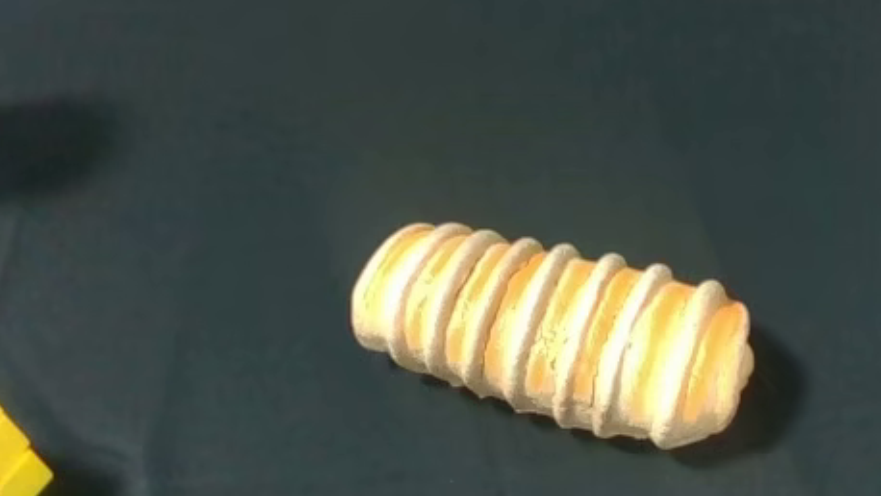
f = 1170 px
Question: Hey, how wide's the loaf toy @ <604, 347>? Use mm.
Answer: 61

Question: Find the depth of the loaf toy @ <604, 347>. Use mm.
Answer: 392

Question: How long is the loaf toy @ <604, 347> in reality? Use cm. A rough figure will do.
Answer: 15

